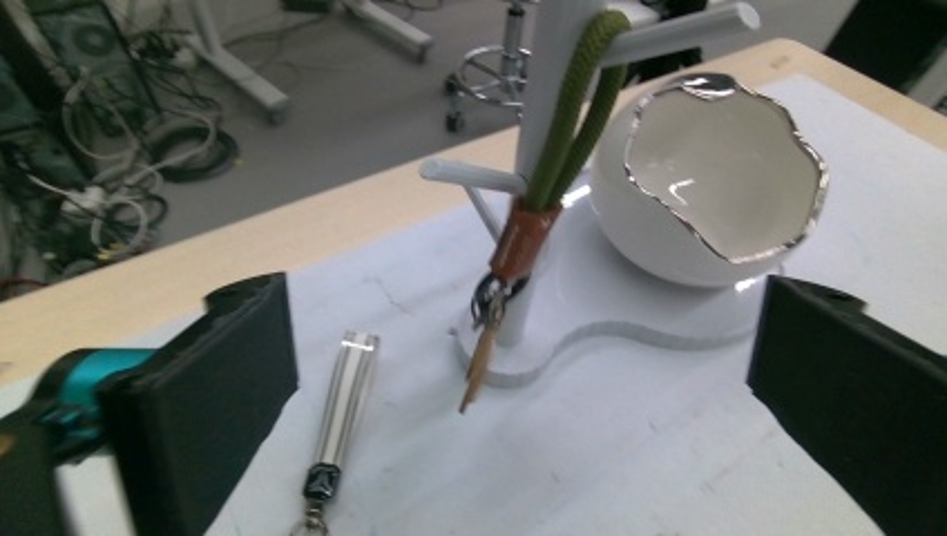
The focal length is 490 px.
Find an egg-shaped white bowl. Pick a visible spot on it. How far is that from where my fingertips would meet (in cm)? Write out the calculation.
Where the fingertips would meet: pixel (515, 300), depth ≈ 11.4 cm
Egg-shaped white bowl: pixel (711, 175), depth ≈ 33.2 cm
Forward = object depth - fingertip depth = 33.2 - 11.4 = 21.8 cm
Right of the fingertips ≈ 15.4 cm
Down from the fingertips ≈ -7.1 cm
Total distance = √(forward² + right² + down²) = √(21.8² + 15.4² + (-7.1)²) = 27.6 cm
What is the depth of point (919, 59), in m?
1.588
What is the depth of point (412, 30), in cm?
172.4
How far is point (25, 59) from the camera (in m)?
1.153
